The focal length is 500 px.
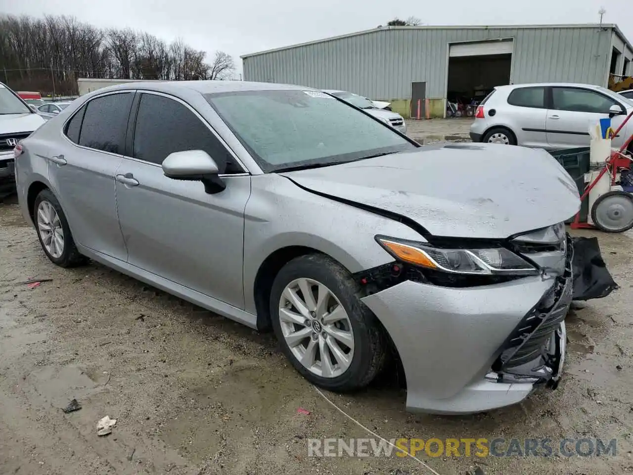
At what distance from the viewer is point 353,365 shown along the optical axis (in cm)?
239

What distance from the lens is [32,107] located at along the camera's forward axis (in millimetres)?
9039

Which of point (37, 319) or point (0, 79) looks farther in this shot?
point (0, 79)

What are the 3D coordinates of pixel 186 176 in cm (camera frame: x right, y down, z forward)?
(-69, -32, 266)

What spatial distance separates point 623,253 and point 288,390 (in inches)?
152

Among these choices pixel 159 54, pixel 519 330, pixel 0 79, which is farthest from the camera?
pixel 159 54

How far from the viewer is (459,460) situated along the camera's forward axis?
2.14m

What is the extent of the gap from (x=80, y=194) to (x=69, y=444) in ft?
7.01

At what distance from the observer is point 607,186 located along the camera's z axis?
5465 mm

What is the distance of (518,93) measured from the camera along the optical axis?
10047 millimetres

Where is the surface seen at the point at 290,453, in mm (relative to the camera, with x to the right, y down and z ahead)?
(-116, 950, 2201)

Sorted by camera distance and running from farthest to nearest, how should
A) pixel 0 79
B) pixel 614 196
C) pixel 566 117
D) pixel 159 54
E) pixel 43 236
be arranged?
pixel 159 54 → pixel 0 79 → pixel 566 117 → pixel 614 196 → pixel 43 236

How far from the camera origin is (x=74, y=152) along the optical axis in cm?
393

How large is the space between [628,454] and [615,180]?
421cm

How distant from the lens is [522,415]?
240 cm

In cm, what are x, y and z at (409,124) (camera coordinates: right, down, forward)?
(436, -530, 2355)

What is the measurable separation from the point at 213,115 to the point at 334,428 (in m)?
1.86

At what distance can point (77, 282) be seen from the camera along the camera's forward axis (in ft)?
14.1

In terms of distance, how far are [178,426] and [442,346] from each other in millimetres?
1308

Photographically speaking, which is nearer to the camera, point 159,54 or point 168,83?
point 168,83

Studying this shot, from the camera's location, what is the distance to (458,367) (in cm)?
207

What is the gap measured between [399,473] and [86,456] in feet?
4.49
